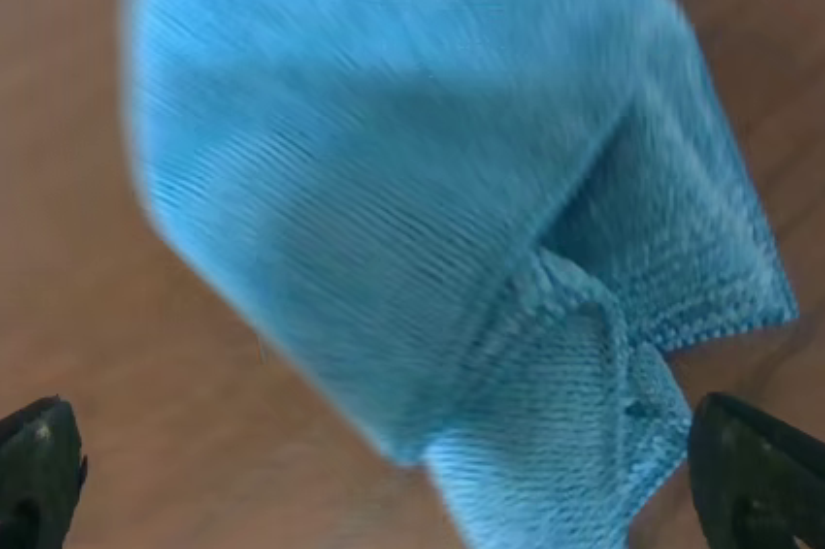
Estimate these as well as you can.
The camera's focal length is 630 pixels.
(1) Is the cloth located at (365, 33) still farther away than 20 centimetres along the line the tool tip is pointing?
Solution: no
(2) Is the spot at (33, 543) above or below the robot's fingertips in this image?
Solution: below
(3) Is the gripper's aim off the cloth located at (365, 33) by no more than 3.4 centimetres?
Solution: no
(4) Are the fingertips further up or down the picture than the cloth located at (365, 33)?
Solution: down
